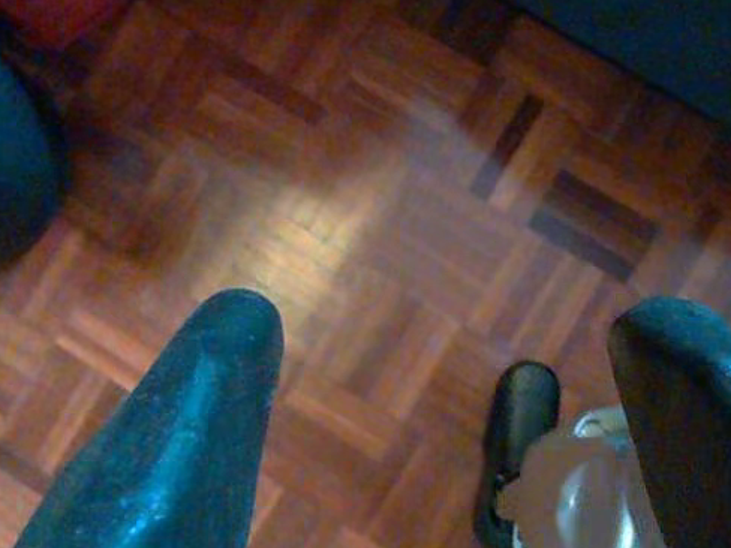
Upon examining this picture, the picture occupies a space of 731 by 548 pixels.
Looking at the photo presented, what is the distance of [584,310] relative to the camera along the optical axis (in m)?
0.642

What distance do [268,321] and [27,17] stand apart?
669 mm

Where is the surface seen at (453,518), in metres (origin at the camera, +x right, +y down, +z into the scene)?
(0.093, 0.262, 0.629)

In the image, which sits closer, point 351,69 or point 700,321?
point 700,321

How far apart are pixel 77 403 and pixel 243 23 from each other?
456 millimetres

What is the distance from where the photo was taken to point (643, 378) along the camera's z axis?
0.291 ft

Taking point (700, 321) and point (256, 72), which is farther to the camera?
point (256, 72)

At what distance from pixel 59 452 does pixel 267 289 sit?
0.930ft

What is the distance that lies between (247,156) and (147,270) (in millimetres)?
165

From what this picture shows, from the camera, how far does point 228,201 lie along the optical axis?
26.20 inches

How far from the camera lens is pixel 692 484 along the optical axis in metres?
0.074

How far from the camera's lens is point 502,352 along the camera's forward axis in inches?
25.17

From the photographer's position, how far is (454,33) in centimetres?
67.3

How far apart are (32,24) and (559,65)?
0.554 meters

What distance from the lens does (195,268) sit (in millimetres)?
661

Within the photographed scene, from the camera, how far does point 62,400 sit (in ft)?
2.167

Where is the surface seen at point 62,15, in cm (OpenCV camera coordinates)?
(-31.1, -26.5, 64.0)

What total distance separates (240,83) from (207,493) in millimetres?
671

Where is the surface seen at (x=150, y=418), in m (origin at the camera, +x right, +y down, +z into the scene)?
(-0.023, 0.015, 0.064)

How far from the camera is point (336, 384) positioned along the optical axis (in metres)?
0.642

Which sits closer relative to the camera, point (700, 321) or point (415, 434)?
point (700, 321)
